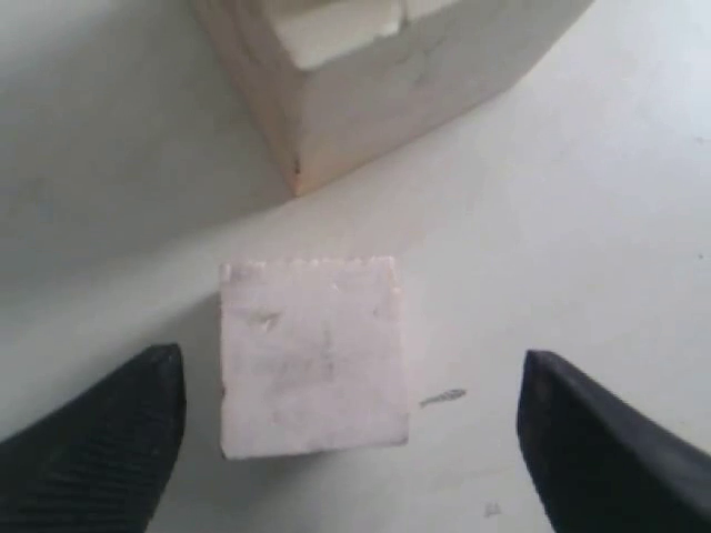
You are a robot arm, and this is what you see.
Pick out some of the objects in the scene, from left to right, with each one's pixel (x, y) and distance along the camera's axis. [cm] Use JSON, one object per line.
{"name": "white cube block", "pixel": [311, 356], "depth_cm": 11.6}
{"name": "white cube block", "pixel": [332, 87], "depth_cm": 9.8}

